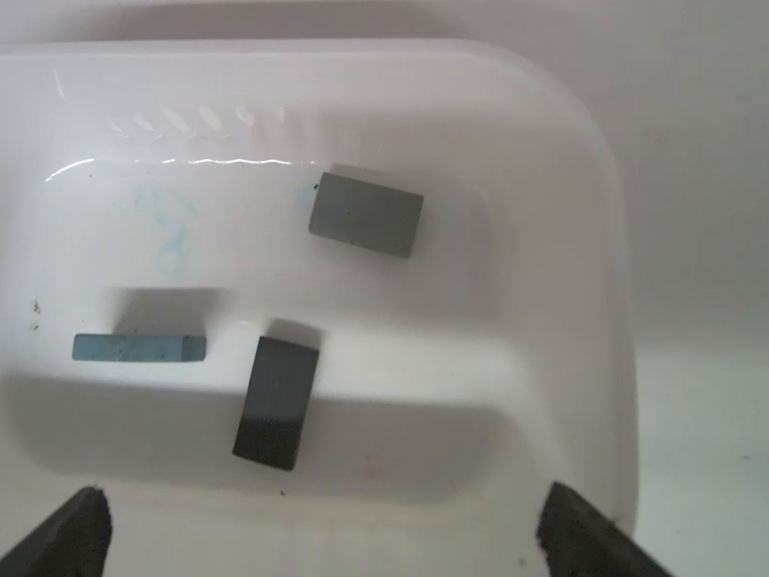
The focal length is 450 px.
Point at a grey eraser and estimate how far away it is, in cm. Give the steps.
Pixel: (366, 214)
Opposite edges: (314, 201), (417, 228)
Size in pixels = sqrt((417 - 314)^2 + (228 - 201)^2) = 106 px
True size: about 4.5 cm
Depth = focal length * true size / size in pixels = 450 * 4.5 / 106 = 19.1 cm
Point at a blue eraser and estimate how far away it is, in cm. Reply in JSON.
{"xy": [136, 347], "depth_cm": 17.0}
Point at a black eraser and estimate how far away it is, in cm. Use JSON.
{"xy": [276, 402], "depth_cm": 17.6}
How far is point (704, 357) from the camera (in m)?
0.18
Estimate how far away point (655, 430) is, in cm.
17.5
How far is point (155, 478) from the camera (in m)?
0.19
